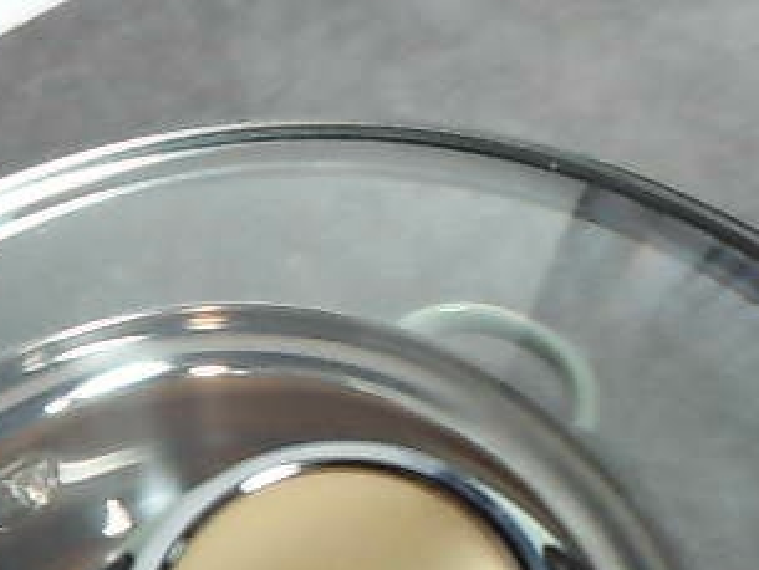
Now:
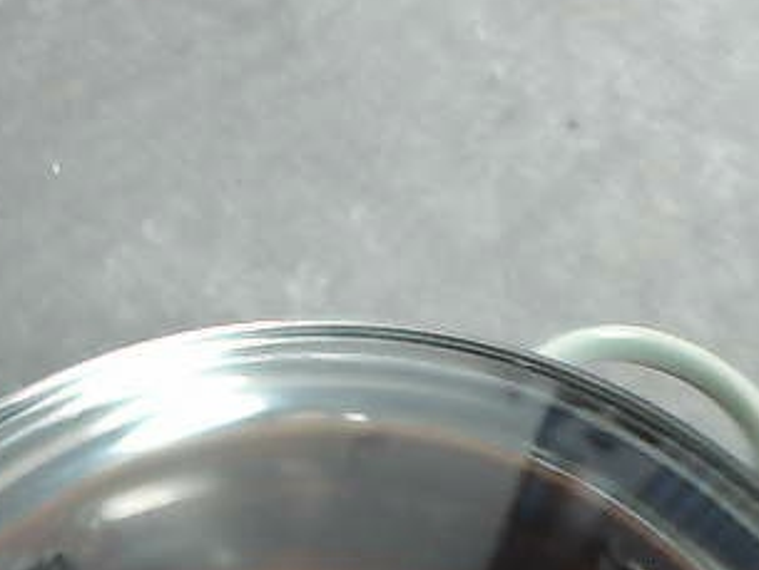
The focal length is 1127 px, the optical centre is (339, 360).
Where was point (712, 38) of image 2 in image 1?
[601, 112]
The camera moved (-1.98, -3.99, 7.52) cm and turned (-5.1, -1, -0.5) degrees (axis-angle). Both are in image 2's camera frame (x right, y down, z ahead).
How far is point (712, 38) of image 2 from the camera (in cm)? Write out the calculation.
In image 1: (601, 112)
Lens distortion: small
Corrected for the turn = (601, 112) rotated by (5.1, 1, 0.5) degrees = (631, 6)
Shift in x = 631 - 712 = -81 px
Pixels from centre = 631 - 339 = 292 px
Depth = (focal length * move right - pixels from centre * move ahead) / shift = (1127 * (-1.98) - 292 * 7.52) / (-81) = (-2231.46 - 2195.84) / (-81) = -4427.3 / (-81) = 54.7 cm
